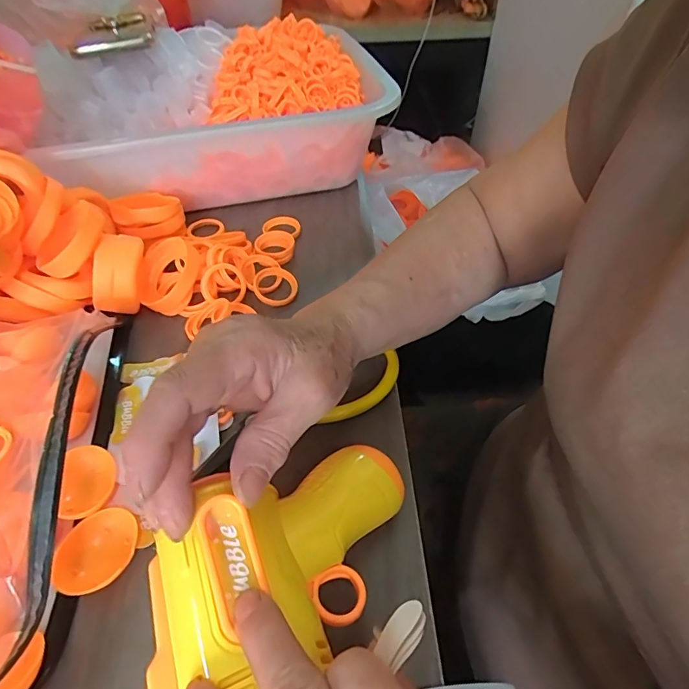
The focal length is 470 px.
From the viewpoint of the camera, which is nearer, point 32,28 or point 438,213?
point 438,213

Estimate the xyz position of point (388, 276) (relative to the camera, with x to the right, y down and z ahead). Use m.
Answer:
(0.026, -0.040, 0.283)

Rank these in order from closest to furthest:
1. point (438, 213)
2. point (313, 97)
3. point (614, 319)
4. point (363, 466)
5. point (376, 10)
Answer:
point (614, 319), point (363, 466), point (438, 213), point (313, 97), point (376, 10)

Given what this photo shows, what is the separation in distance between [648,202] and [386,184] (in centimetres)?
43.9

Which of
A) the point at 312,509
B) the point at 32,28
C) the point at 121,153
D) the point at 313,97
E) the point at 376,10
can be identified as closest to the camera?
the point at 312,509

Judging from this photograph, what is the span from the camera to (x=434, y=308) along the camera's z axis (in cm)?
30.5

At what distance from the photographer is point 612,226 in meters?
0.21

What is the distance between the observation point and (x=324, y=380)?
7.99 inches

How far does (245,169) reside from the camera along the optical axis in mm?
439

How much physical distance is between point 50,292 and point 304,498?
0.24 metres

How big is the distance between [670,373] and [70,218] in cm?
38.7

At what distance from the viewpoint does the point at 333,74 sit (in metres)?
0.47

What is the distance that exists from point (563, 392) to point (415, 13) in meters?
0.94

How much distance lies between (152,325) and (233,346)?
20.9 cm

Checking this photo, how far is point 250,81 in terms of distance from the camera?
1.574ft

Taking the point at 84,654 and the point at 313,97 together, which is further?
the point at 313,97

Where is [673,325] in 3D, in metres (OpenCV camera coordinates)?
(0.121, -0.007, 0.174)

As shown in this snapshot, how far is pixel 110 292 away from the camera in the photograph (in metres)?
0.34

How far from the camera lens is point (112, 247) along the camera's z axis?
1.114 feet

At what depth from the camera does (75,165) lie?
379 mm

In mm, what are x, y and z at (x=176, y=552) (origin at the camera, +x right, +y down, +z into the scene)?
(-68, 84, 184)

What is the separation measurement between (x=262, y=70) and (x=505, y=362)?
19.02 inches

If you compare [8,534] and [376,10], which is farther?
[376,10]
